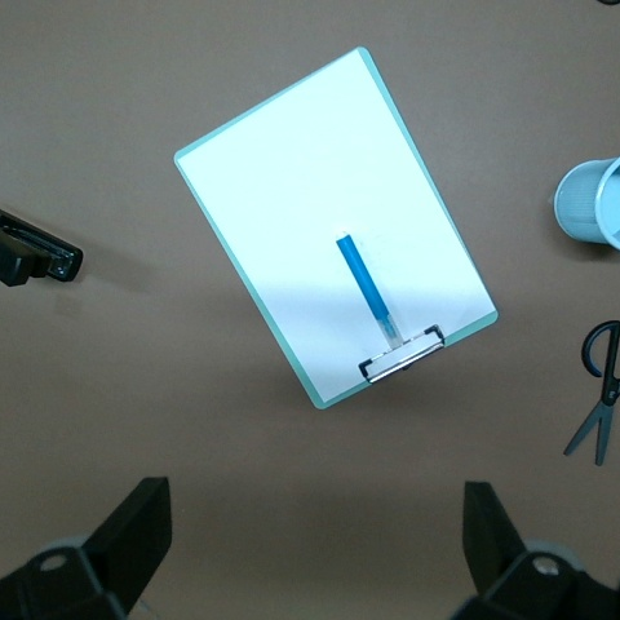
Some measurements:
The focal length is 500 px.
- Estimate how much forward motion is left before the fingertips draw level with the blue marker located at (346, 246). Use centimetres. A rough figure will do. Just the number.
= 36
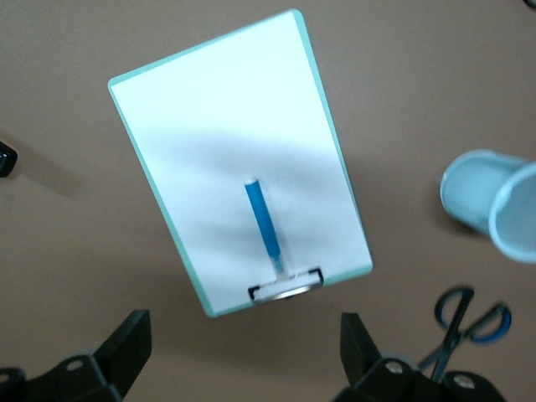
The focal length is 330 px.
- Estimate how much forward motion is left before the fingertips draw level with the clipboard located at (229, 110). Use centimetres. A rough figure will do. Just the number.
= 21
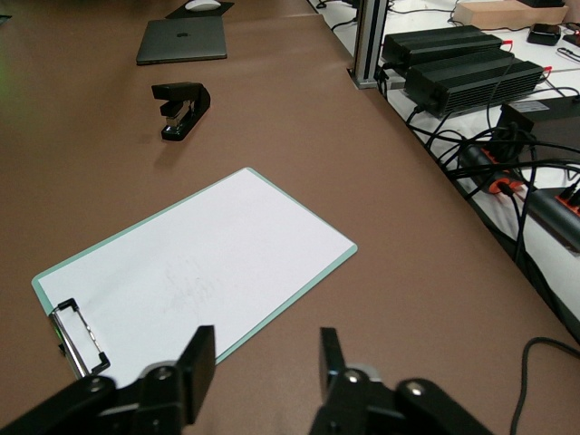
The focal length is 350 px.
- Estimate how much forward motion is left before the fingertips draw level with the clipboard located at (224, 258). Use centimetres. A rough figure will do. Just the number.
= 25
